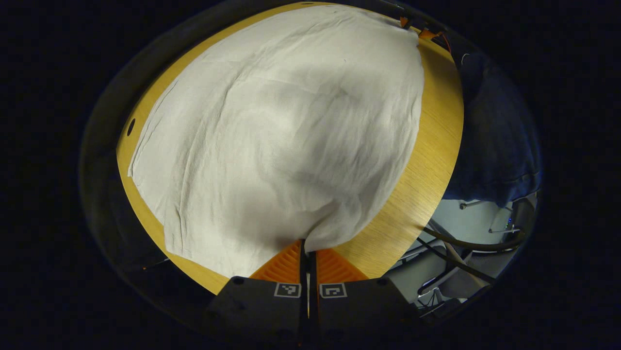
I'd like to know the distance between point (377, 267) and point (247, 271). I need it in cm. about 14.1 cm
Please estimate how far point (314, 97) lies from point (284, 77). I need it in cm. about 4.8 cm
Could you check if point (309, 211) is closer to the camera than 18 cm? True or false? true
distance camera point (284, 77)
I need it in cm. about 13.3 cm
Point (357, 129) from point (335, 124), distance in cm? about 2.0 cm
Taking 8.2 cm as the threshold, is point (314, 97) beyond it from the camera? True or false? true
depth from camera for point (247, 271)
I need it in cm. about 13.5 cm
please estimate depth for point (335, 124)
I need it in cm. about 12.6 cm
